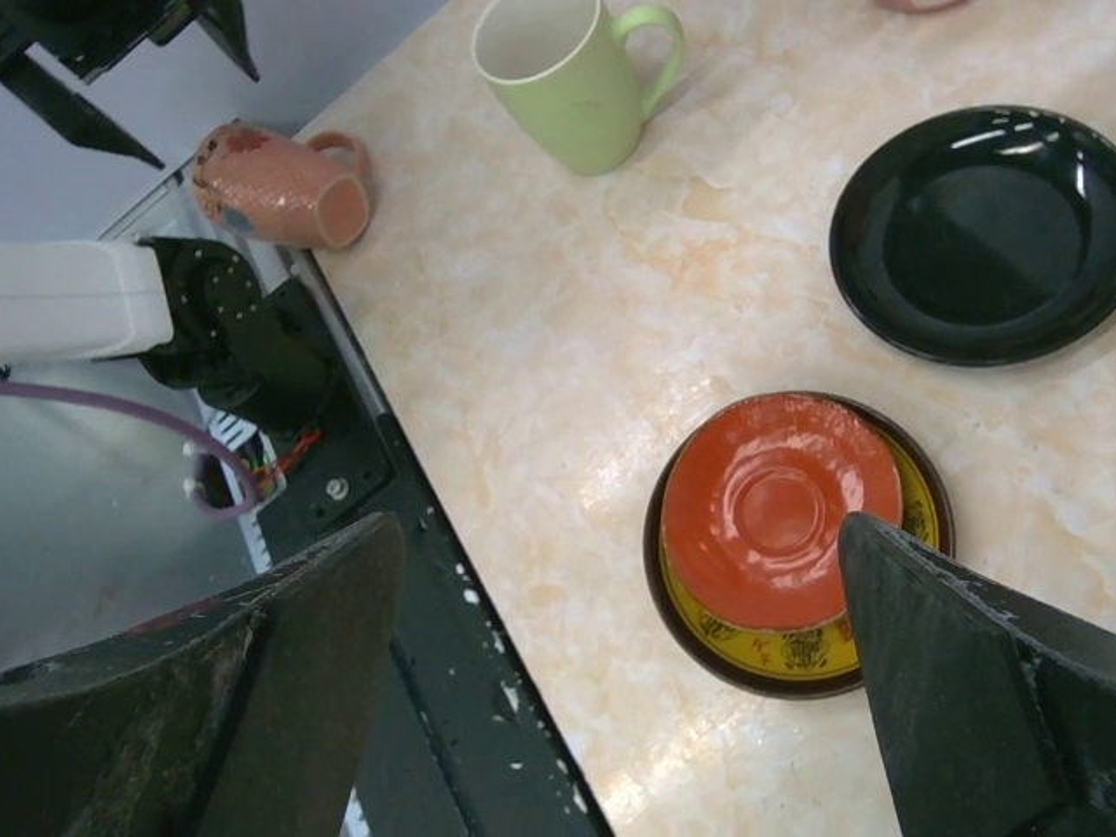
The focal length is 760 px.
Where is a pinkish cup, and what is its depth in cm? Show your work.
Location: (278, 190)
Opposite edges: (192, 177), (371, 194)
Span in pixels = sqrt((371 - 192)^2 + (194 - 177)^2) = 180 px
True span: about 12.2 cm
Depth = focal length * true span / span in pixels = 760 * 12.2 / 180 = 51.5 cm
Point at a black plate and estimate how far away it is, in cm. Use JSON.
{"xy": [980, 231], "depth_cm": 39.4}
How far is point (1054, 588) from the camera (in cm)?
33.9
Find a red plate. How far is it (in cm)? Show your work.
Location: (785, 462)
Opposite edges: (712, 613), (841, 404)
Span in pixels = sqrt((841 - 712)^2 + (613 - 404)^2) = 246 px
True span: about 12.1 cm
Depth = focal length * true span / span in pixels = 760 * 12.1 / 246 = 37.4 cm
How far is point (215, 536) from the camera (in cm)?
51.7
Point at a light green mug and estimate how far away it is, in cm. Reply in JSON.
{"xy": [560, 114], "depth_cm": 43.6}
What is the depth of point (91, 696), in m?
0.063
